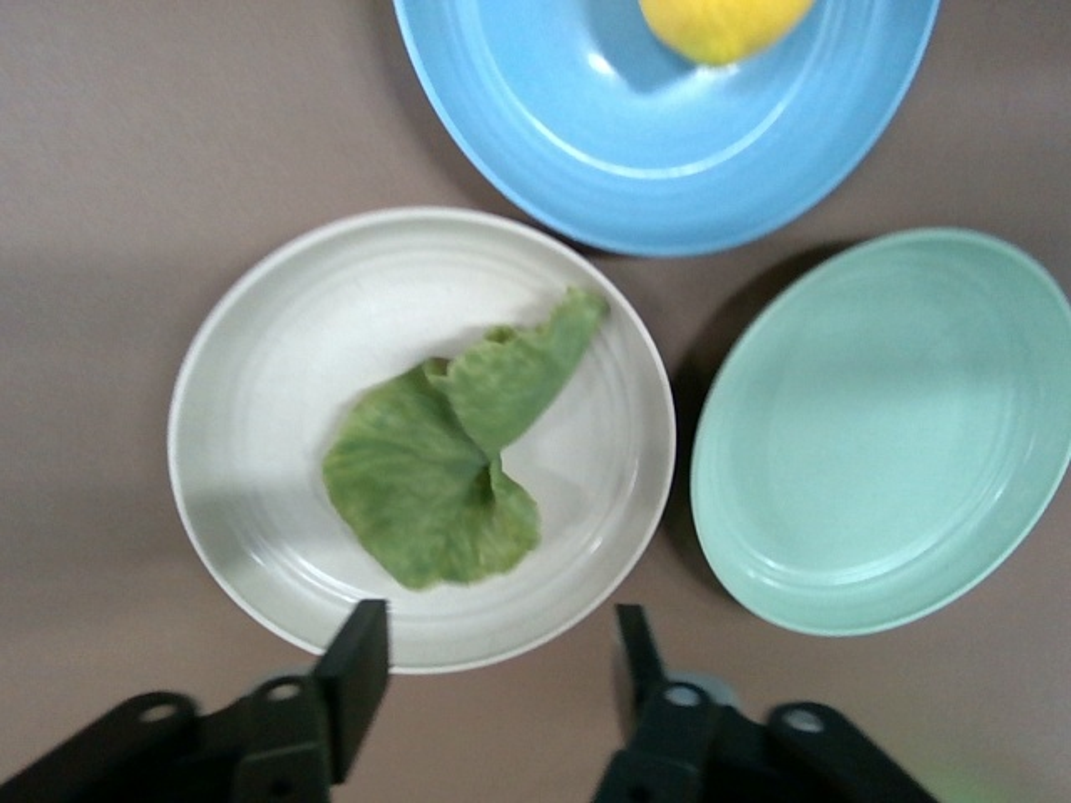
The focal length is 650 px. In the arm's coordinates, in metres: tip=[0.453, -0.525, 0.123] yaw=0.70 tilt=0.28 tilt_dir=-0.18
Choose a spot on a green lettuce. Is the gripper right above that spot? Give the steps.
Green lettuce: pixel (452, 462)
Spot straight below the gripper: (466, 478)
Gap right in the picture ≈ -0.005 m
Gap up in the picture ≈ 0.008 m
Picture right, in the arm's axes = (cos(yaw), sin(yaw)) = (cos(0.70), sin(0.70)) = (0.765, 0.644)
Picture up, in the arm's axes = (-sin(yaw), cos(yaw)) = (-0.644, 0.765)
Move = gap right × picture right + gap up × picture up = -0.005 × (0.765, 0.644) + 0.008 × (-0.644, 0.765) = (-0.009, 0.003) m
New position = tip + move = (0.453, -0.525) + (-0.009, 0.003) = (0.444, -0.522) m
Length of the move = √((-0.009)² + 0.003²) = 0.009 m
Lined up (within 0.02 m)? 0.009 < 0.02, so yes
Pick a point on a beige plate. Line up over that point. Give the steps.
Beige plate: pixel (286, 383)
Spot straight below the gripper: (466, 478)
Gap right in the picture ≈ -0.068 m
Gap up in the picture ≈ 0.044 m
Picture right, in the arm's axes = (cos(yaw), sin(yaw)) = (cos(0.70), sin(0.70)) = (0.765, 0.644)
Picture up, in the arm's axes = (-sin(yaw), cos(yaw)) = (-0.644, 0.765)
Move = gap right × picture right + gap up × picture up = -0.068 × (0.765, 0.644) + 0.044 × (-0.644, 0.765) = (-0.080, -0.010) m
New position = tip + move = (0.453, -0.525) + (-0.080, -0.010) = (0.373, -0.535) m
Length of the move = √((-0.080)² + (-0.010)²) = 0.081 m
Lined up to begin with (within 0.02 m)? 0.081 ≥ 0.02, so no
